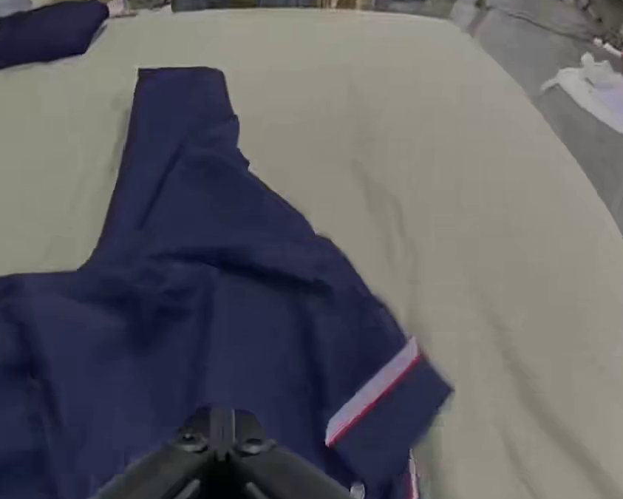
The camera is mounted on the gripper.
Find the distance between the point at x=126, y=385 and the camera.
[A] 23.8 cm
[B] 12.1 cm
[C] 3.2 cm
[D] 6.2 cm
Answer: [A] 23.8 cm
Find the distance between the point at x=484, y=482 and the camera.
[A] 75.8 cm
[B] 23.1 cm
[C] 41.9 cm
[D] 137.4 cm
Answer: [B] 23.1 cm
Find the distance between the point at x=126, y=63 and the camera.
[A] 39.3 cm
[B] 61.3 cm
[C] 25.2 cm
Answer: [B] 61.3 cm
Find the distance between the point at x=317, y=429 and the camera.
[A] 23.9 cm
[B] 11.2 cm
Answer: [A] 23.9 cm
